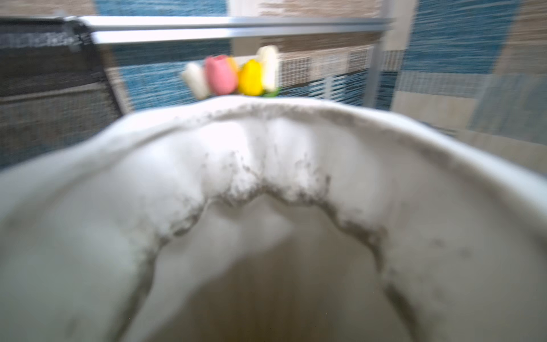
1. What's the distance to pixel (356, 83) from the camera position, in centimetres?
71.4 centimetres.
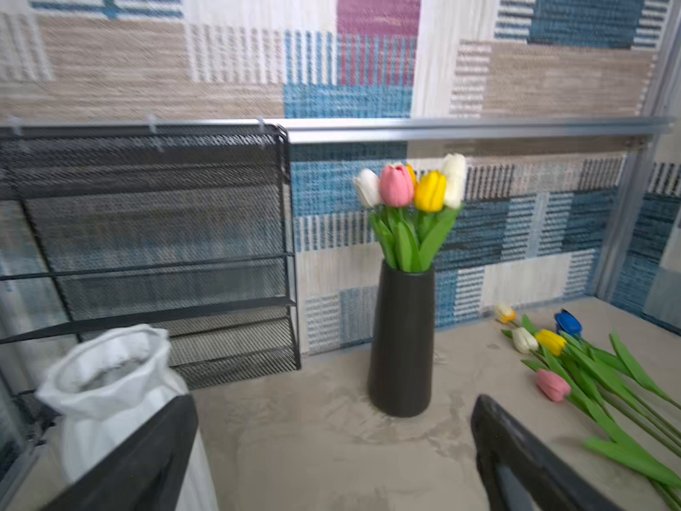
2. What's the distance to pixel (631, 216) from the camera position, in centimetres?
69.0 centimetres.
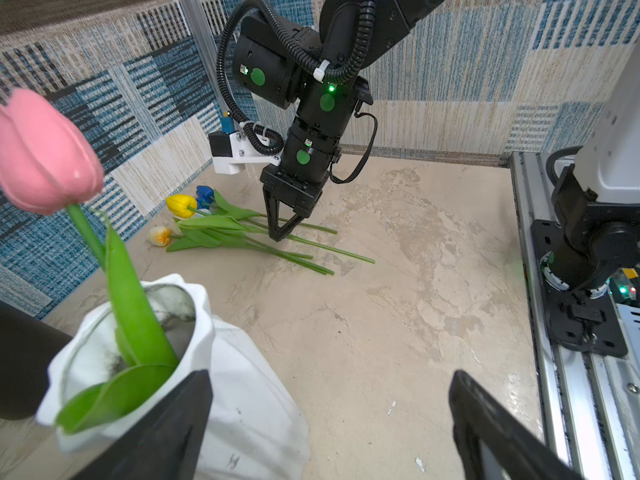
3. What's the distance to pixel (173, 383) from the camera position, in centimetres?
10.8 centimetres.
